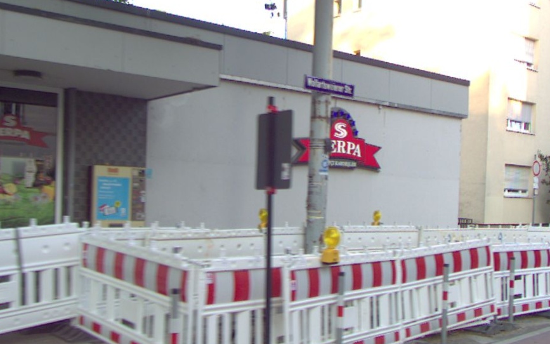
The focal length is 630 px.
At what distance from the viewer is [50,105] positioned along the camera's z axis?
32.7 ft

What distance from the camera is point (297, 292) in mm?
5342

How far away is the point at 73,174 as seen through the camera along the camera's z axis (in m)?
9.40

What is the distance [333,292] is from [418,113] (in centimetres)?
994

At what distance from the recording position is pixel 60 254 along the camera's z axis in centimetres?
634

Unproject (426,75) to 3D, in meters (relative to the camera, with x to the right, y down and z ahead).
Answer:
(3.48, -2.13, 15.26)

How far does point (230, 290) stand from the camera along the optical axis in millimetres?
5050

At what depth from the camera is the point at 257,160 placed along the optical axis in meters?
12.0

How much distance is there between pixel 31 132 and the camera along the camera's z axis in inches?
359

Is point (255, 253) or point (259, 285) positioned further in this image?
point (255, 253)

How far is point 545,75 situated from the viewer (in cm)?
3007

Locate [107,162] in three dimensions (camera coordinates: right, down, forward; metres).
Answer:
(-2.62, -0.15, 9.64)

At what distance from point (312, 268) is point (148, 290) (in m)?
1.45

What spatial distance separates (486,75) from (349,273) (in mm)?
23230

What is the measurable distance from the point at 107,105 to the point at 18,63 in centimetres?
215

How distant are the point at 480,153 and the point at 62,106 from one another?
70.3ft

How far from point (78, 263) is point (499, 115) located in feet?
78.8

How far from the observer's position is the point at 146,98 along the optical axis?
10.4 m

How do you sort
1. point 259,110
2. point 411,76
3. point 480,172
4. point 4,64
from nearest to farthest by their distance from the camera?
point 4,64
point 259,110
point 411,76
point 480,172

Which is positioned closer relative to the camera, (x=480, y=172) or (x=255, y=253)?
(x=255, y=253)

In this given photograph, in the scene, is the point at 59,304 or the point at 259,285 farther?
the point at 59,304

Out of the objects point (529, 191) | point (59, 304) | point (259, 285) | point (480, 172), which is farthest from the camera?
point (529, 191)

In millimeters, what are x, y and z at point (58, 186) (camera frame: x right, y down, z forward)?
(-3319, 208, 9331)
